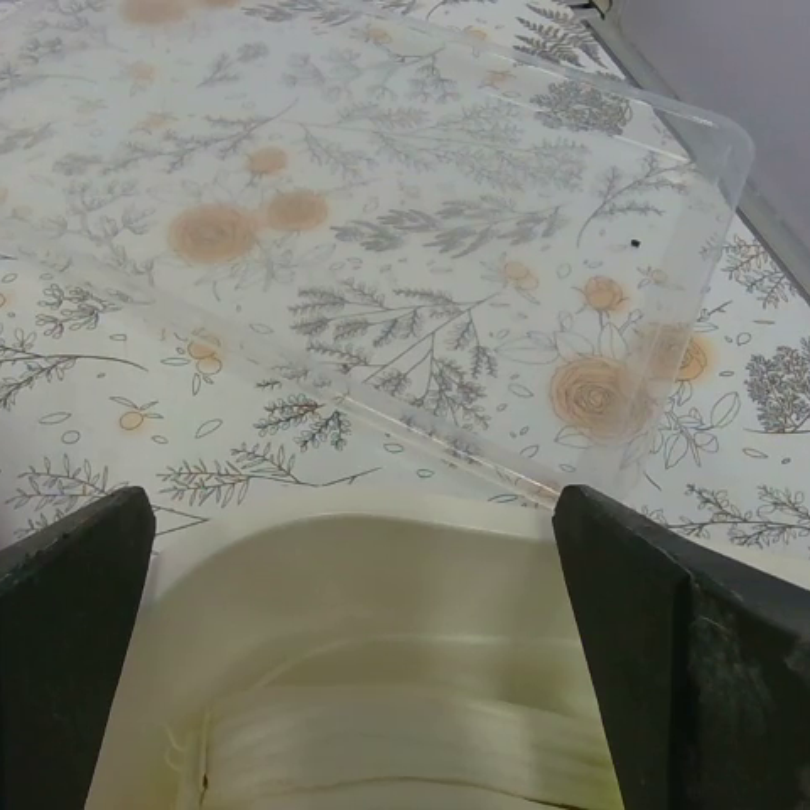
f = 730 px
Q1. tcp to the white tub at column 350, row 508 along the approach axis, how far
Measure in inches. Tell me briefly.
A1. 0.3 inches more.

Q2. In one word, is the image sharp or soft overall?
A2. Soft

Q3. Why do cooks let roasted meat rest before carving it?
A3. Resting helps the meat keep more of its juices when it is cut.

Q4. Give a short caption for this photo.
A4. Gripper over a cream tub

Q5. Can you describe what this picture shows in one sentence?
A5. Two dark gripper fingers reach over a cream-coloured tub holding something pale and fibrous, next to a clear plastic tray or lid on a floral-patterned surface.

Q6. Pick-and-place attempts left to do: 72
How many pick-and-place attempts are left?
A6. 72 attempts

